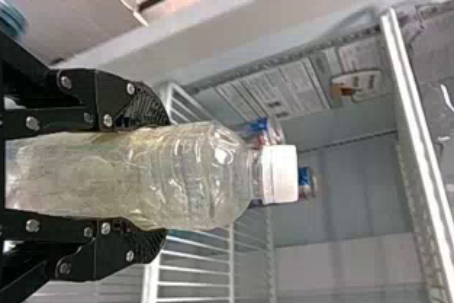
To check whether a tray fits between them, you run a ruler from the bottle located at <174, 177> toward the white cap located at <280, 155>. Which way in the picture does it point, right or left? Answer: Right.
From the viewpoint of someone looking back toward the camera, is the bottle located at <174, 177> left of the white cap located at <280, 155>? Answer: No.
